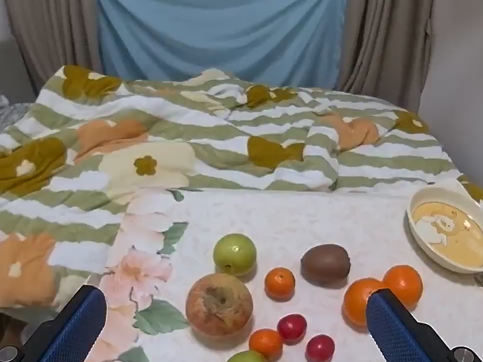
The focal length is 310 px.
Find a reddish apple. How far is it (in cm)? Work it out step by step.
Position in the image: (220, 305)
Opposite edges: (191, 288), (246, 326)
Apparent size = √((246 - 191)² + (326 - 288)²) = 67 px
Real size ≈ 6.9 cm
Distance = focal length · real size / apparent size = 310 · 6.9 / 67 = 31.9 cm
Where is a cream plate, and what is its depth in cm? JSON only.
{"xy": [455, 235], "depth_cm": 43.2}
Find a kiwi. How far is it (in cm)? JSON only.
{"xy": [325, 265], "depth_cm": 36.3}
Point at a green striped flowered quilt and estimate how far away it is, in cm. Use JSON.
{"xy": [165, 165], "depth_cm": 85.2}
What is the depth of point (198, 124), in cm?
101.5
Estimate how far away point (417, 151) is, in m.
0.96
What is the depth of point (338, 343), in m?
0.31
